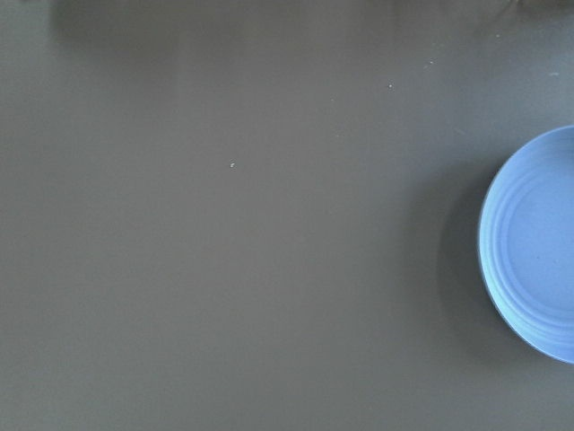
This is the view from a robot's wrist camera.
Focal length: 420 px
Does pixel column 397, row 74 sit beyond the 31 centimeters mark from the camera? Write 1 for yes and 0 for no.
1
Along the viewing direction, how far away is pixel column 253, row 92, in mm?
396
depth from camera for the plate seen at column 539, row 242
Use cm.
41
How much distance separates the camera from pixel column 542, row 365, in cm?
40
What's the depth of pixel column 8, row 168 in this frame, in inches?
15
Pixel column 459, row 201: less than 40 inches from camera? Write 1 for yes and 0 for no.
1
